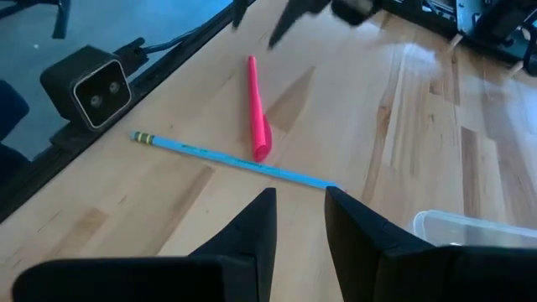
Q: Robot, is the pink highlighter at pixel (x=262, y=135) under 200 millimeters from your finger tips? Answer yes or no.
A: Yes.
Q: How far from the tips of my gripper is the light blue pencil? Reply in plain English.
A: From the end effector fingertips to the light blue pencil it is 166 millimeters.
